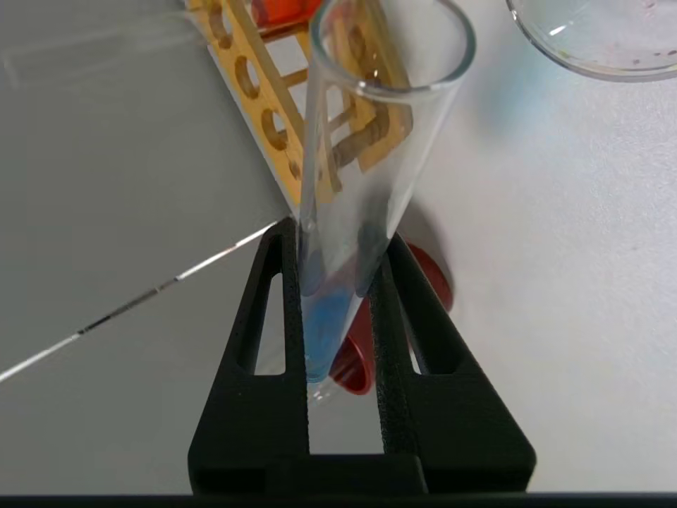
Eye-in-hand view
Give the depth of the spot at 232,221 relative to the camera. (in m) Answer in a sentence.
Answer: The spot at 232,221 lies at roughly 0.440 m from the camera.
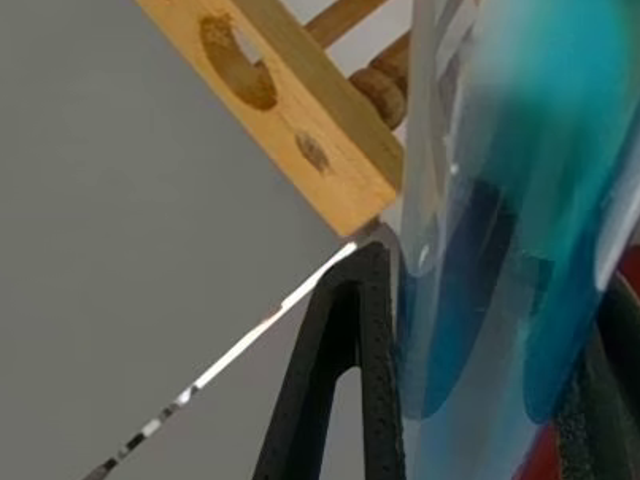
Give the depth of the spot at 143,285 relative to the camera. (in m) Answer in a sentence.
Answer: The spot at 143,285 lies at roughly 0.413 m from the camera.
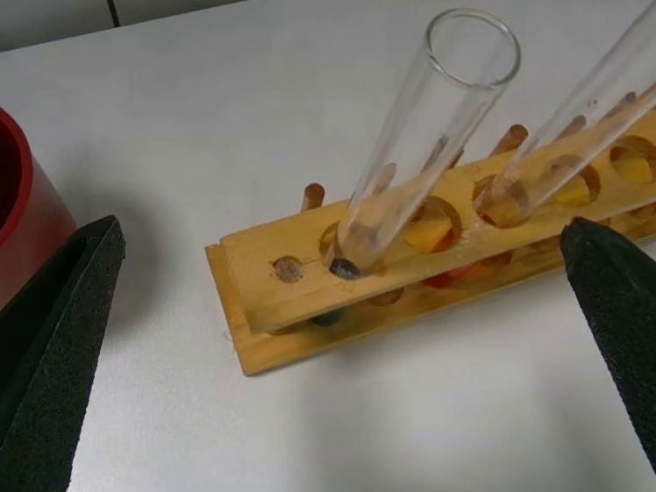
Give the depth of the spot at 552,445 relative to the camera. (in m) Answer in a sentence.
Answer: The spot at 552,445 lies at roughly 0.263 m from the camera.
